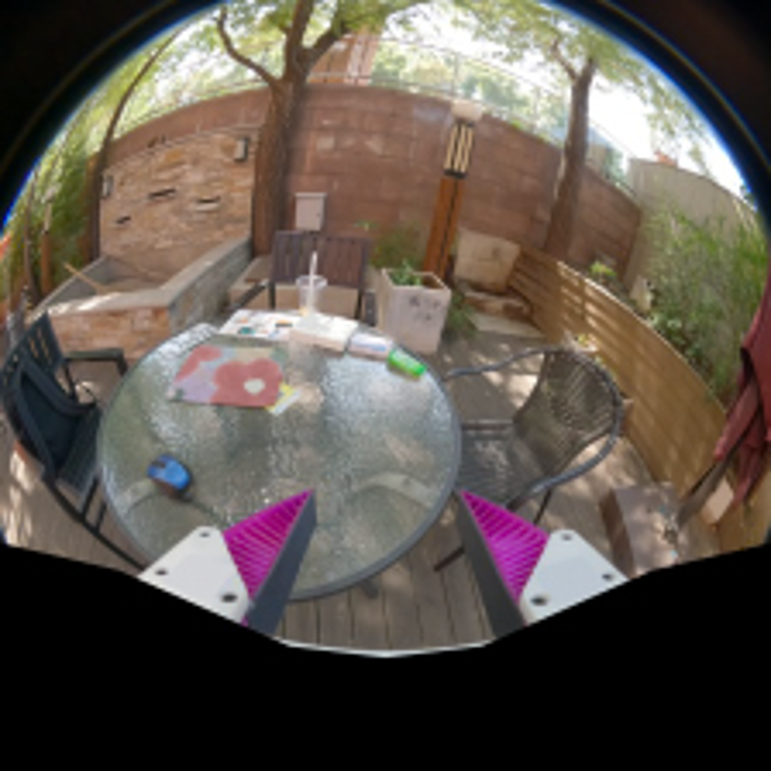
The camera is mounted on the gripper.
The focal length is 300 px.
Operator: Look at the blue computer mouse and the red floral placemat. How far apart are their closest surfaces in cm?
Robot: 17.3
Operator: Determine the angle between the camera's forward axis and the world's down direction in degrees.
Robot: 52
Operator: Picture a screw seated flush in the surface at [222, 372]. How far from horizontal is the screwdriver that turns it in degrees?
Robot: 89
